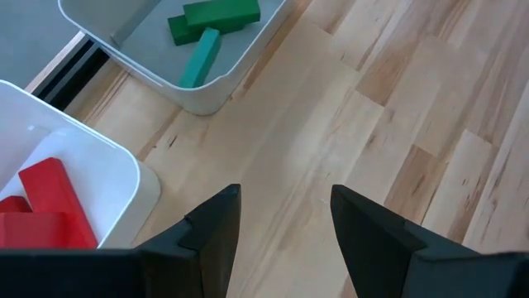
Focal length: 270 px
- If the green bar block at (186,36) were picked up and set down at the red block at (52,197), which way would it have moved across the image: left or right?
= left
- I need the image direction: is the red block at (52,197) up or down from the green bar block at (186,36) in this shot?
= down
- Would the fingertips go beyond being level with the red block at (52,197) if the gripper moved 0.2 m the way it points?
= yes
